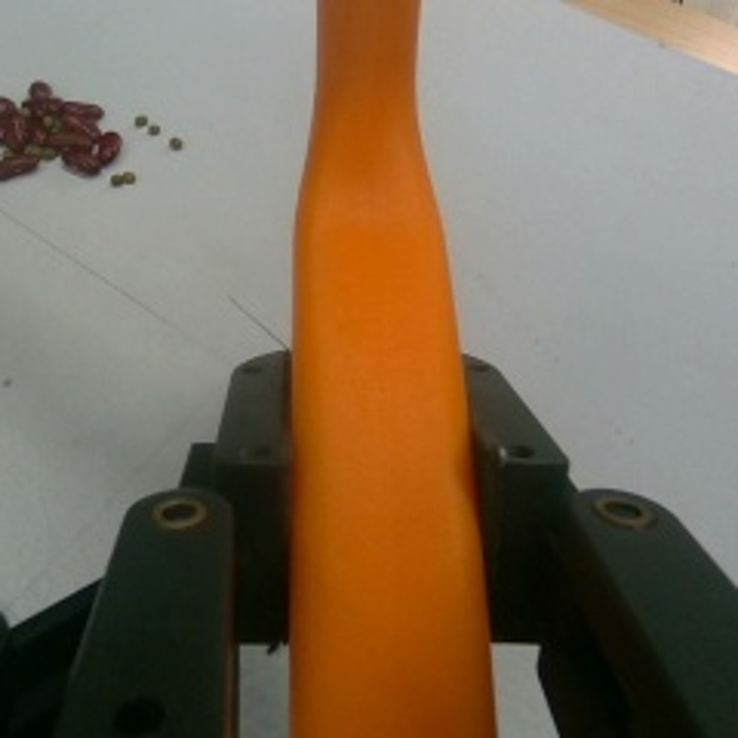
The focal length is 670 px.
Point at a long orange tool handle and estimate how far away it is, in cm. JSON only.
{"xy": [388, 591], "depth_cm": 7.4}
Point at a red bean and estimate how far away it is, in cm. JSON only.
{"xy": [16, 164], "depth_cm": 24.7}
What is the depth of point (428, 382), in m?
0.09
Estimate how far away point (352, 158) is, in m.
0.11
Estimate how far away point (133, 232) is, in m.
0.24
